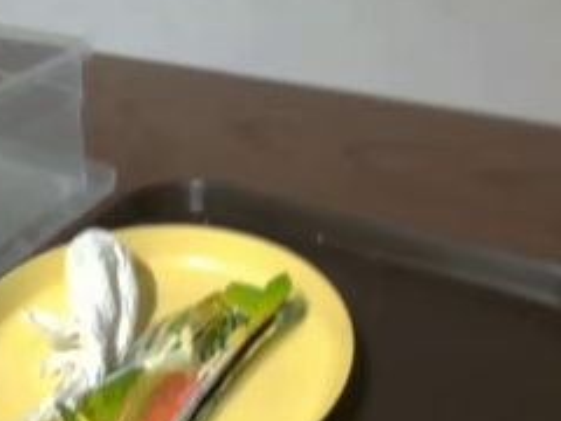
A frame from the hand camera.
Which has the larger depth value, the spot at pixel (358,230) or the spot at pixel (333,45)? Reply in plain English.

The spot at pixel (333,45) is further away.

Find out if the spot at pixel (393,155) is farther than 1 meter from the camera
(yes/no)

no

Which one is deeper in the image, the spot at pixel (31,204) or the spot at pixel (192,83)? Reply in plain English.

The spot at pixel (192,83) is the more distant one.

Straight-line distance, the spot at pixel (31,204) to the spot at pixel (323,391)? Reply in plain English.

My estimate is 0.224 meters.

